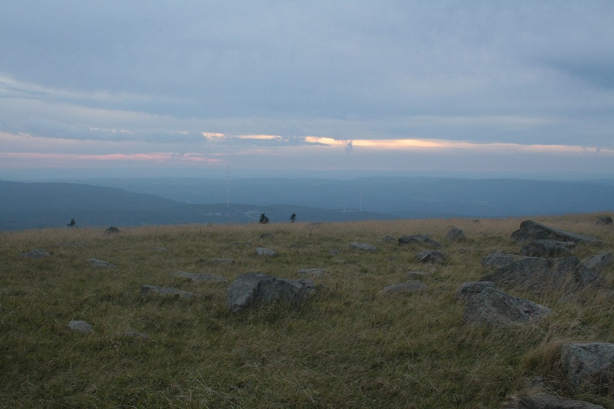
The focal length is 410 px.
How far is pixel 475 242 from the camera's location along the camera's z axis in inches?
700

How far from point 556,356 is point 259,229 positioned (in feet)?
58.1

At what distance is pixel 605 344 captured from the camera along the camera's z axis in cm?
556

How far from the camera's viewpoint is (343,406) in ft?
16.2

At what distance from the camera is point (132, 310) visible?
8.38m

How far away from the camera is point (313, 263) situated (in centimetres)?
1379

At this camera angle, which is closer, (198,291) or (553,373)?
(553,373)

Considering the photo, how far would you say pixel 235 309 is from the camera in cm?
827

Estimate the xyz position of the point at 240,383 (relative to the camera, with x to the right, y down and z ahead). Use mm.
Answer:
(-901, 2416, 5480)

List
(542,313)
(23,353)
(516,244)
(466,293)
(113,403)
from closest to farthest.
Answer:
(113,403), (23,353), (542,313), (466,293), (516,244)

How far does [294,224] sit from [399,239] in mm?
8902

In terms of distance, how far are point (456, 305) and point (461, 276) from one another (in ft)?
9.60

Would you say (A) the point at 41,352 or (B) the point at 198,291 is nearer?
(A) the point at 41,352

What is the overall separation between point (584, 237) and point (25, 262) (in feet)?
67.2

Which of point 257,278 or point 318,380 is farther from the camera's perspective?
point 257,278

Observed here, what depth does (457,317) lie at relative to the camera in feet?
25.0

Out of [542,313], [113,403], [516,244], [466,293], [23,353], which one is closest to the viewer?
[113,403]

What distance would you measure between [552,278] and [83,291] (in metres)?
11.1

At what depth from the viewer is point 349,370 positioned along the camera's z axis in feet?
19.1

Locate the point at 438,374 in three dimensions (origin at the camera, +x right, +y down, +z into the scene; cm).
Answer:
(184, 239, 571)

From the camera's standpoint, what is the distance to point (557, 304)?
27.4ft

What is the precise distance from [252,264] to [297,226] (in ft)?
35.0

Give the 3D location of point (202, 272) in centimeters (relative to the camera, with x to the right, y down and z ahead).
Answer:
(-312, 205, 1220)
